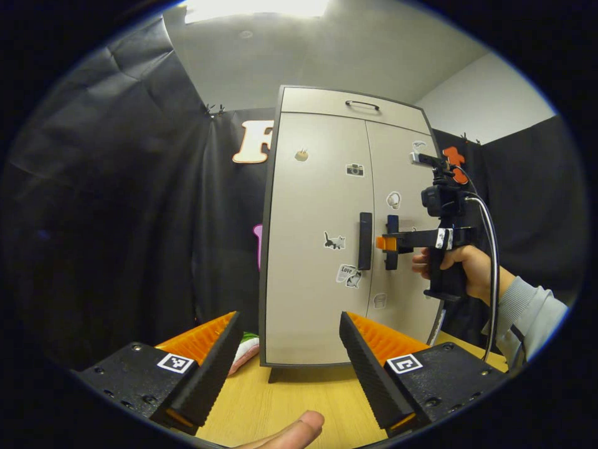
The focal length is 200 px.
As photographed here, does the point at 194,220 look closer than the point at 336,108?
No

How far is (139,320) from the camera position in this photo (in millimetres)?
397

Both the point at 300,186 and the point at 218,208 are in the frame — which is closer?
the point at 300,186

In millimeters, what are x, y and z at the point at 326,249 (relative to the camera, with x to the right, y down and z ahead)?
(61, 62, 426)

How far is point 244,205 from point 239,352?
25.86 inches

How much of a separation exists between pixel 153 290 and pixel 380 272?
27.64 inches

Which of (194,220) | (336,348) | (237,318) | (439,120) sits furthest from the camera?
(439,120)

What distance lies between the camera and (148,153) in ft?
1.520

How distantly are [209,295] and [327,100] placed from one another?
98.3 centimetres

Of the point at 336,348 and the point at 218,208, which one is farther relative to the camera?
the point at 218,208

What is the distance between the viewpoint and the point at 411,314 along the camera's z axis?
414 mm

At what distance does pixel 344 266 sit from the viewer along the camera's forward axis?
0.424 meters

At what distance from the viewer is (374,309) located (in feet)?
1.361

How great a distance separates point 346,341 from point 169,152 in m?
0.803

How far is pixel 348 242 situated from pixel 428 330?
1.318 feet

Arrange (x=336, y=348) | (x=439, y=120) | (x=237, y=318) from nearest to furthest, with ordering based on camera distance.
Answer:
(x=237, y=318) < (x=336, y=348) < (x=439, y=120)

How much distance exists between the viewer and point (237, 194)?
84.2 centimetres

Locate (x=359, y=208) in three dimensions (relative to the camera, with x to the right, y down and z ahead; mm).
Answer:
(140, -42, 441)

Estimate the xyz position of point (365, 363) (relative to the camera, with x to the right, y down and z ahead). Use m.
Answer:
(0.037, 0.085, 0.078)

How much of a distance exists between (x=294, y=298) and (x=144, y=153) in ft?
2.107

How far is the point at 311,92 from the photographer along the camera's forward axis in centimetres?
49.9

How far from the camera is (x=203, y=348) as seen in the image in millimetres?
83

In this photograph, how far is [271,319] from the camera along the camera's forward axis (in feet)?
1.313
